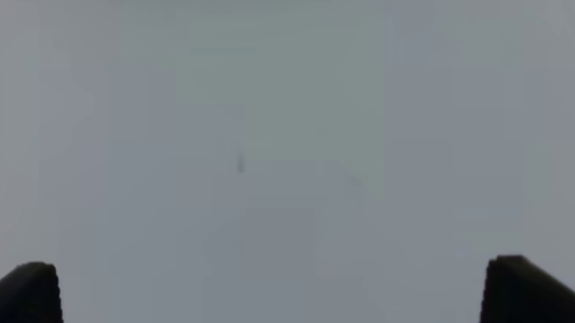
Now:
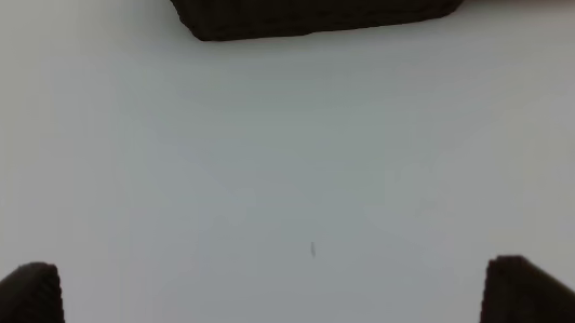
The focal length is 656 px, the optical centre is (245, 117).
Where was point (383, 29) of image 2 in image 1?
out of view
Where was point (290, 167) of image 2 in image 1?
[210, 69]
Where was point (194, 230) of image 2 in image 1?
[109, 143]
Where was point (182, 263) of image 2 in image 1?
[98, 179]
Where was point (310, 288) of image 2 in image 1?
[236, 197]
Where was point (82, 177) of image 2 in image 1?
out of view
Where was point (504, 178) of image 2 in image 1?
[429, 68]
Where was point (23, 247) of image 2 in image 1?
out of view
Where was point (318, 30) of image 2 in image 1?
out of view
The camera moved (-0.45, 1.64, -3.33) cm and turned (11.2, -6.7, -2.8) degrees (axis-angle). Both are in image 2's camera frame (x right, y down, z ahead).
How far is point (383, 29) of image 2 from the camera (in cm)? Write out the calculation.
Same point in image 1: out of view, so can't triangulate
Estimated depth ~ 53.9 cm
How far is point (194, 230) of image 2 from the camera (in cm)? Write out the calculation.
Same point in image 1: (109, 143)
Lens distortion: small
Without the rotation = (109, 143) rotated by (-11.2, 6.7, 2.8) degrees = (181, 268)
Parallax in y = 268 - 230 = 38 px
Pixels from centre = 268 - 117 = 151 px
Depth = (focal length * move down - pixels from centre * move ahead) / parallax = (656 * 1.64 - 151 * (-3.33)) / 38 = (1075.84 - (-502.83)) / 38 = 1578.67 / 38 = 41.5 cm
